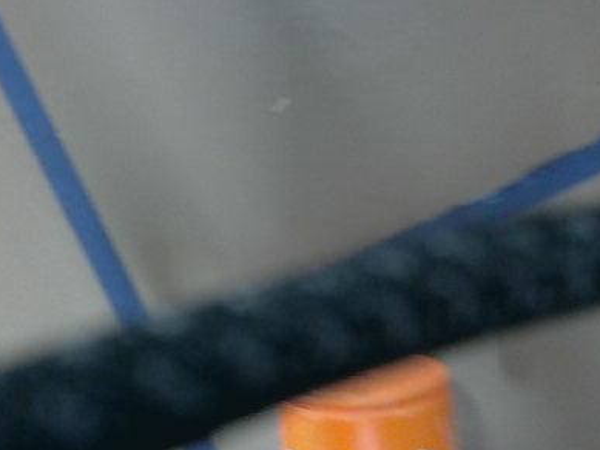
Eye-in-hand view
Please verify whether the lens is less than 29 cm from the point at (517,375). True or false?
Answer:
True.
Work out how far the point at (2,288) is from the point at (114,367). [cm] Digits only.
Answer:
8
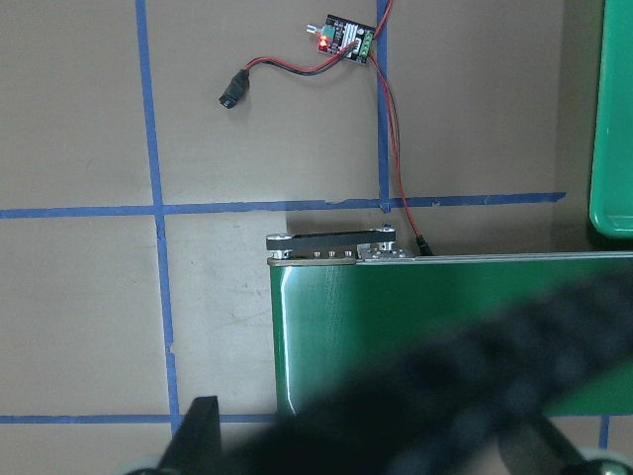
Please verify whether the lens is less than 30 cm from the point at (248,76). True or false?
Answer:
False.
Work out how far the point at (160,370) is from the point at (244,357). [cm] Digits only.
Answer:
10
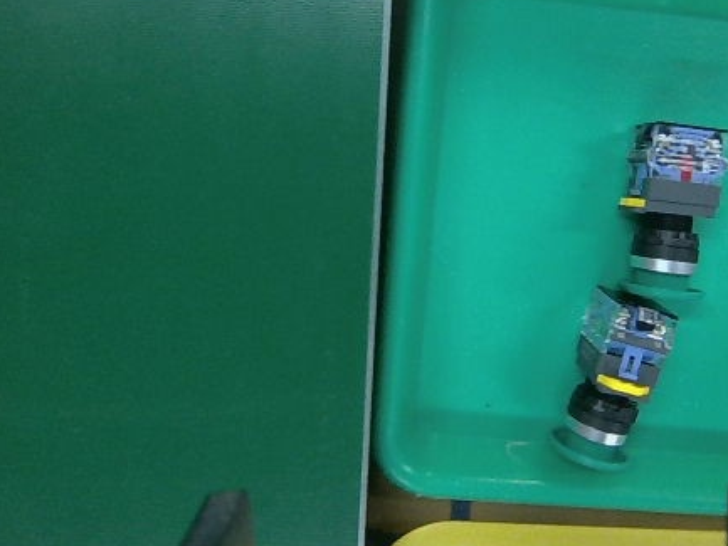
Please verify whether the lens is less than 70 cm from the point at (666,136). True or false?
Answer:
True.
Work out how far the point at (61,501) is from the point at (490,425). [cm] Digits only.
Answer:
19
